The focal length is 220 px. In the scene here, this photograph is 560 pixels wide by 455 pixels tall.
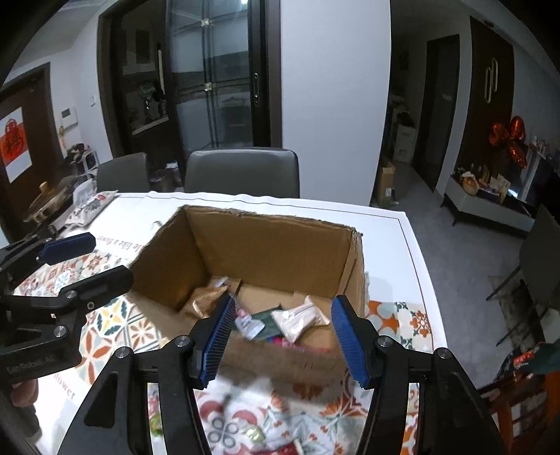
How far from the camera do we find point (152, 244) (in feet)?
0.721

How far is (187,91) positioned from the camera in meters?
1.111

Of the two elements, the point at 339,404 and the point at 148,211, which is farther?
the point at 148,211

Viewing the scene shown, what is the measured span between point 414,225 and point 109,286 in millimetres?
2017

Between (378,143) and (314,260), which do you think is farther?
(378,143)

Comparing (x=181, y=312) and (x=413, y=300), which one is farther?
(x=413, y=300)

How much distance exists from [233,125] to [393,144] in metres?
2.656

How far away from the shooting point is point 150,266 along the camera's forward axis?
0.218m

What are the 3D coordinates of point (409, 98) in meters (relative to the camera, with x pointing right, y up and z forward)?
(1.980, 2.243, 2.397)

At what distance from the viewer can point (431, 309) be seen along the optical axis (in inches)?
11.84

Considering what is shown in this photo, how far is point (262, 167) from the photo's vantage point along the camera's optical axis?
1.938 ft

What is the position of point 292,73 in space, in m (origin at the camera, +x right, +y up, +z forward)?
(0.051, 0.902, 0.902)

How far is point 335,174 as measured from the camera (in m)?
1.272

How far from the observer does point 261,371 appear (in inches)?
8.79

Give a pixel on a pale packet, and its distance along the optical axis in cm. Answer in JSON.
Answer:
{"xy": [300, 316], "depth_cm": 26.8}

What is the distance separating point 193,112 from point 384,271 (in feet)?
4.968

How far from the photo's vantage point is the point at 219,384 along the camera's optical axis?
232mm

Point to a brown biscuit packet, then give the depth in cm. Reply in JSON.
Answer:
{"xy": [207, 300], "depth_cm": 27.6}

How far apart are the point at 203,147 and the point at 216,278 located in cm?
138.5
